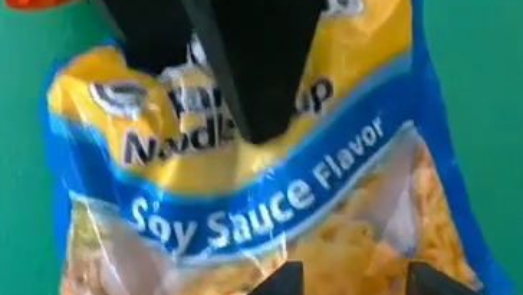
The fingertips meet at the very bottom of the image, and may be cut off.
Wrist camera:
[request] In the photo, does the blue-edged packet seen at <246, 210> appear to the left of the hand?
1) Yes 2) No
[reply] 1
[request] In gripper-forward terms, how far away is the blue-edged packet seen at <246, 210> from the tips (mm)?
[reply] 14 millimeters.
